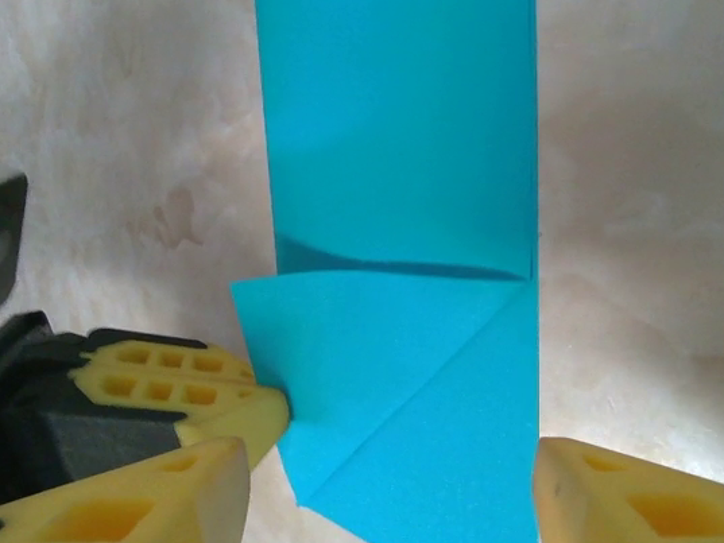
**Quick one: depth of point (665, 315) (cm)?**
10.2cm

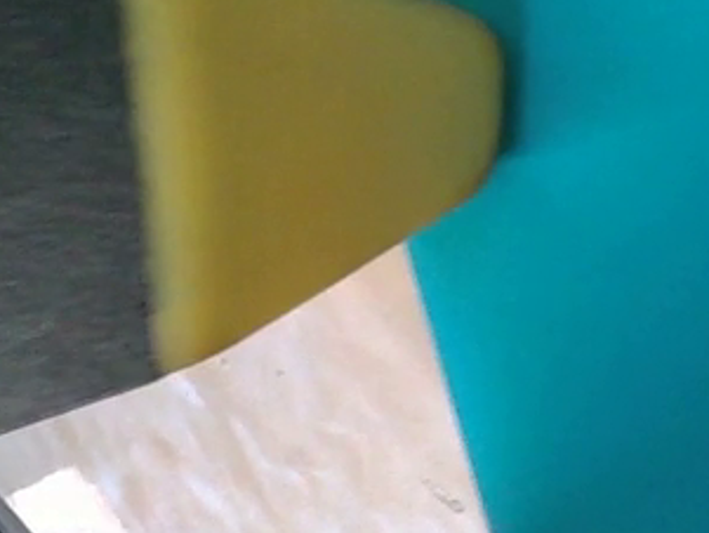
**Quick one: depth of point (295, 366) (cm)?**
14.0cm

